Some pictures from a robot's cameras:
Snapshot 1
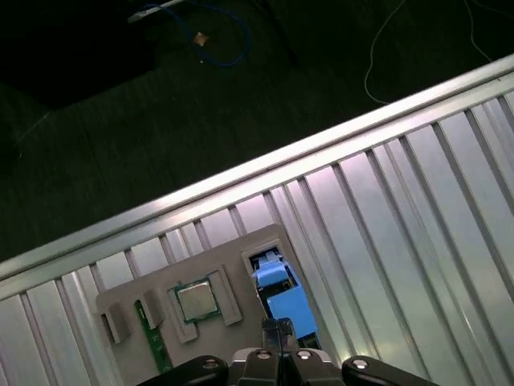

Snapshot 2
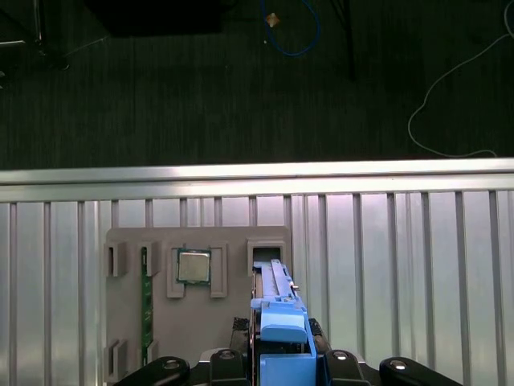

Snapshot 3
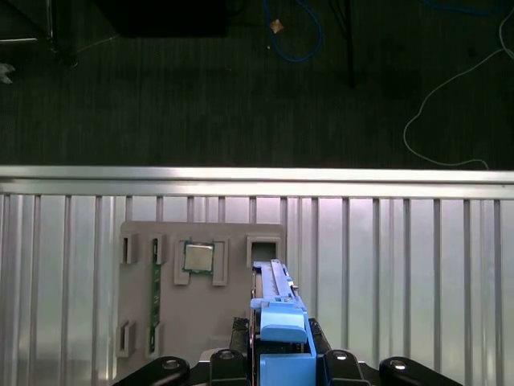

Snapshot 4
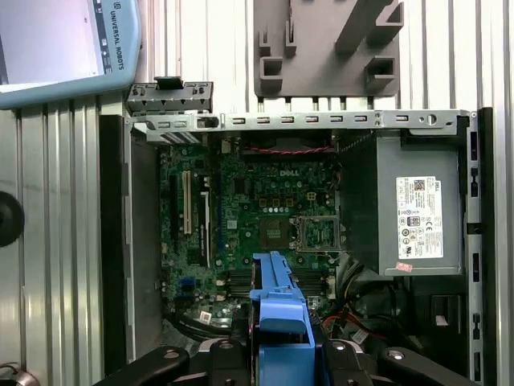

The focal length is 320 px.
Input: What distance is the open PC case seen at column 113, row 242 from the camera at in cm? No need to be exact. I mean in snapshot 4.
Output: I'd say 29 cm.
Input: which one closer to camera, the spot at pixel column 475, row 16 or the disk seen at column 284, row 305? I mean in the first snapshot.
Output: The disk seen at column 284, row 305 is in front.
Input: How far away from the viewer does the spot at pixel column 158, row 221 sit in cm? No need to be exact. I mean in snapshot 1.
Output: Its depth is about 33 cm.
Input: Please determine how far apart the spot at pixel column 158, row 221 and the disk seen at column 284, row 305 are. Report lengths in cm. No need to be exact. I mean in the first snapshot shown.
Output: It comes to 20 cm.
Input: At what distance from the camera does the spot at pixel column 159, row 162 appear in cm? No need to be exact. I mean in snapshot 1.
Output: 116 cm from the camera.
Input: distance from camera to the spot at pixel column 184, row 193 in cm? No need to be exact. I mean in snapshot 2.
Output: About 36 cm.
